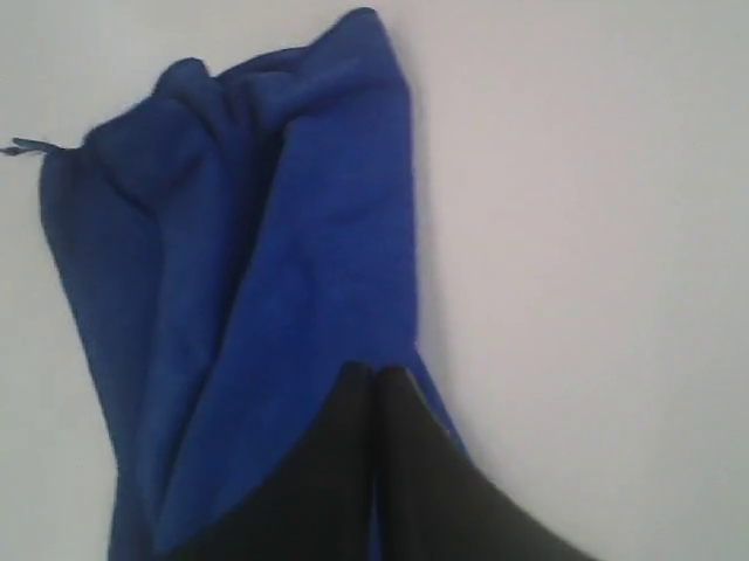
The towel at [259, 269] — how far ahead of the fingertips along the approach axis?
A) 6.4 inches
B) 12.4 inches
A) 6.4 inches
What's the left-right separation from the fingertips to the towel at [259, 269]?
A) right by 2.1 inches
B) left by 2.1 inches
B) left by 2.1 inches
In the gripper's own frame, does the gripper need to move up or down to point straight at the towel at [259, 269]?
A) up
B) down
B) down
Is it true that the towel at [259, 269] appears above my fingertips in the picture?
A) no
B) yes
B) yes
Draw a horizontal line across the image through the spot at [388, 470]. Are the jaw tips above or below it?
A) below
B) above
B) above
